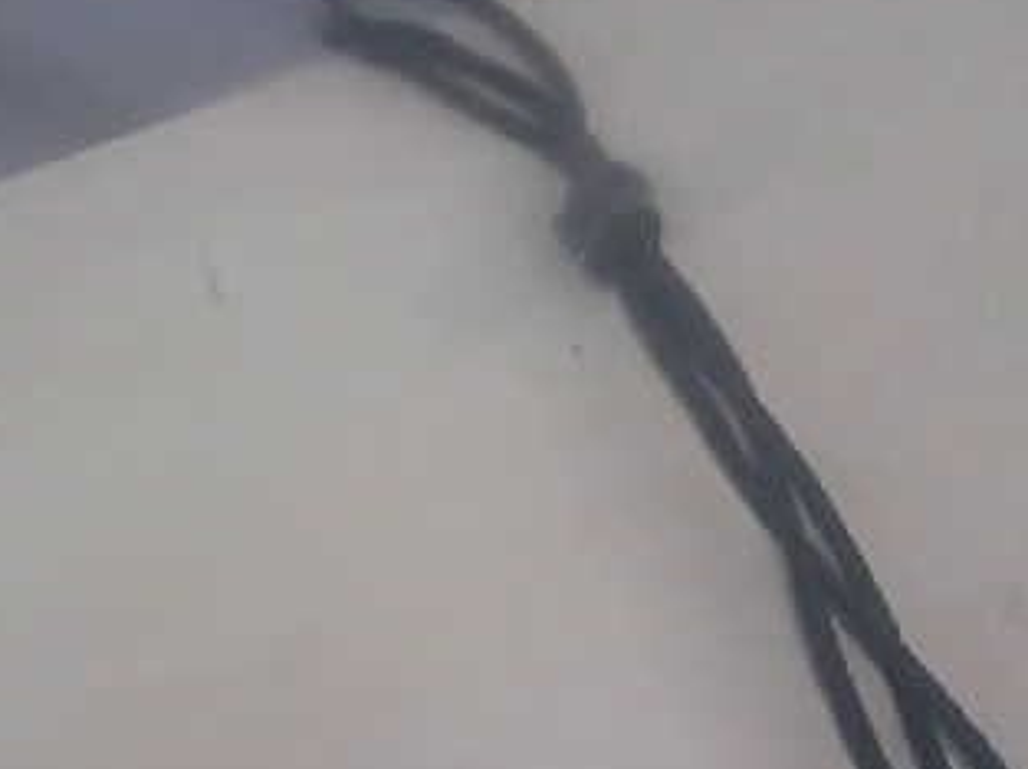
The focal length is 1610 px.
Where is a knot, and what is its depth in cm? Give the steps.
Pixel: (605, 225)
Edges: (567, 247), (641, 173)
Size in the image = sqrt((641 - 567)**2 + (247 - 173)**2) = 105 px
Real size ~ 3.4 cm
Distance from the camera = focal length * real size / size in the image = 1610 * 3.4 / 105 = 52.1 cm
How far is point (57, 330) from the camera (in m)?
0.525
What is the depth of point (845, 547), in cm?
42.9
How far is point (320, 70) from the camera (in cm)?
58.3
